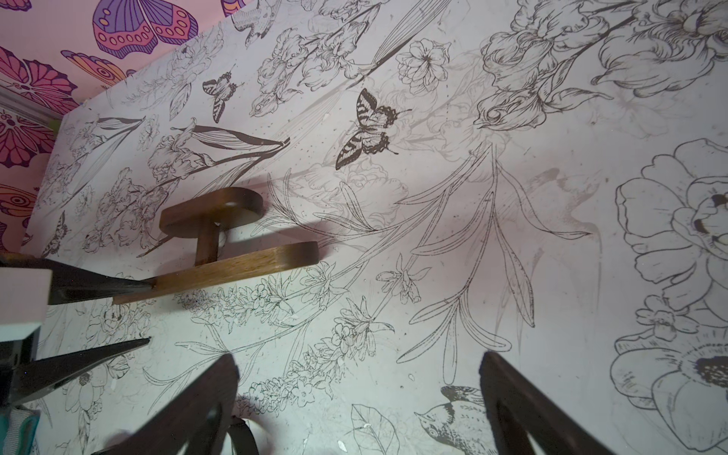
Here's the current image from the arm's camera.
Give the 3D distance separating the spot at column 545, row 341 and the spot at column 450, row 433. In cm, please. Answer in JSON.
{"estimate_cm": 8.8}

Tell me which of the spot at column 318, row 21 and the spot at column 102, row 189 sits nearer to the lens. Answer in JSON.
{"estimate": "spot at column 318, row 21"}

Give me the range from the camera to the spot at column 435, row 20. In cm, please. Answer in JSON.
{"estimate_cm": 27.1}

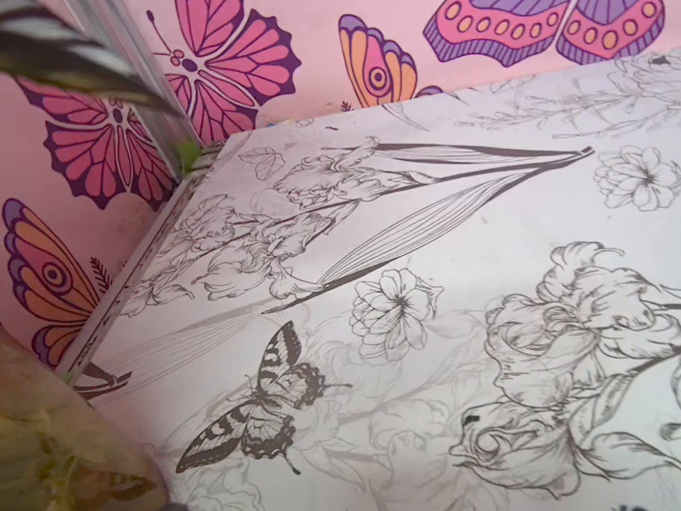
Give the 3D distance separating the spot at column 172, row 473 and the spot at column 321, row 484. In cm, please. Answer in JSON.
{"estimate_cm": 8.1}

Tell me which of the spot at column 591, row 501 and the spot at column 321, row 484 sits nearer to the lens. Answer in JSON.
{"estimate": "spot at column 591, row 501"}

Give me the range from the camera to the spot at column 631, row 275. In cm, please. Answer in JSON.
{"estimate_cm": 20.9}

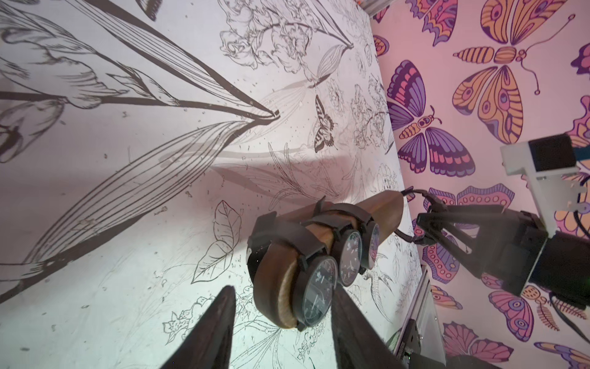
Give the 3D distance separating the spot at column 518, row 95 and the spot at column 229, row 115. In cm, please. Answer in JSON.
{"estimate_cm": 61.9}

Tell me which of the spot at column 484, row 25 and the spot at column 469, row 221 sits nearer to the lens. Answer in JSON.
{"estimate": "spot at column 469, row 221"}

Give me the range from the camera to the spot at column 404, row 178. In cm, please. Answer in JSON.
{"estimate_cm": 62.4}

